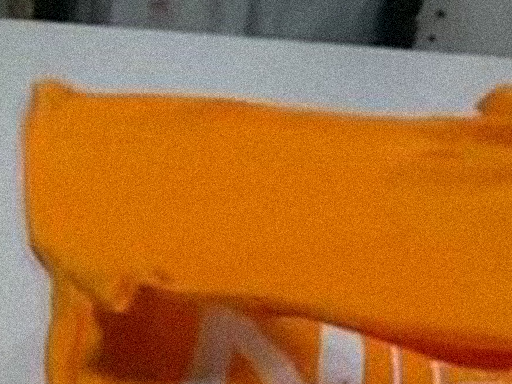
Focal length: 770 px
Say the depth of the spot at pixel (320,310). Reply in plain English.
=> I'd estimate 11.4 in.
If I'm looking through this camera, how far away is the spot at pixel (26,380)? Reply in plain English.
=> I'd estimate 9.8 in.
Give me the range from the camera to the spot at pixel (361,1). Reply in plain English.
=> Depth: 84.8 in.
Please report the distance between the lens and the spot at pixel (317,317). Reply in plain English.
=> 11.4 in.
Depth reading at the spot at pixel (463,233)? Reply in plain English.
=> It's roughly 16.3 in from the lens.
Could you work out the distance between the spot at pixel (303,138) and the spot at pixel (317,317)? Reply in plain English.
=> approx 8.1 in
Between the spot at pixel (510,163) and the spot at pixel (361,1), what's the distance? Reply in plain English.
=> ~67.9 in
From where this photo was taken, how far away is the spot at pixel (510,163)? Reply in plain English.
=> It's 19.8 in away.
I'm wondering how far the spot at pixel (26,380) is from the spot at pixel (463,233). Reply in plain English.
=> About 9.7 in, straight-line.
